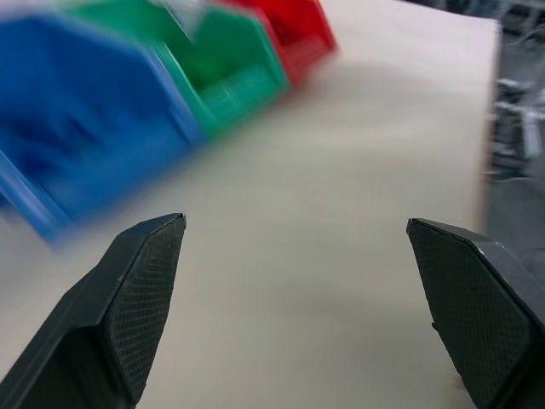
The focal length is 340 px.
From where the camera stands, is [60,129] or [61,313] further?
[60,129]

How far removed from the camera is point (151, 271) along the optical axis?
74mm

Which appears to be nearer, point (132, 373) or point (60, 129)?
point (132, 373)

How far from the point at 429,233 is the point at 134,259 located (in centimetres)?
7.3

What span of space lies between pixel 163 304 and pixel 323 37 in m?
0.380

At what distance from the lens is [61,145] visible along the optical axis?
8.98 inches

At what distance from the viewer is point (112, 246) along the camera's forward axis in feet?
0.233

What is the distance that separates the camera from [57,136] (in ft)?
0.765

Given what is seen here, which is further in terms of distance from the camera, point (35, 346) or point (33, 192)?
point (33, 192)

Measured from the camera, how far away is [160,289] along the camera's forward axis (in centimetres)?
7.9

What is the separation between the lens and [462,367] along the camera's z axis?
0.235 ft

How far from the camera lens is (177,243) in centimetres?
9.4

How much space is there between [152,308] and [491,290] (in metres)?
0.070

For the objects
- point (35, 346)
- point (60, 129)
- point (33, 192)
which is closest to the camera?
point (35, 346)

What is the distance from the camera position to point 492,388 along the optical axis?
0.206 ft

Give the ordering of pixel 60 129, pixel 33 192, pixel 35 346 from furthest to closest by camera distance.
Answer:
pixel 60 129
pixel 33 192
pixel 35 346

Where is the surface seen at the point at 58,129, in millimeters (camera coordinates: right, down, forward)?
(-154, -54, 238)

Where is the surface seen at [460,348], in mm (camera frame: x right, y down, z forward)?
(42, 32, 73)

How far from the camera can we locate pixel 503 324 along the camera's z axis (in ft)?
0.200

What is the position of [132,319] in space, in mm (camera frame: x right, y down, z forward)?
(-27, 23, 64)

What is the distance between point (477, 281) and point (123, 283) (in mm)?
71
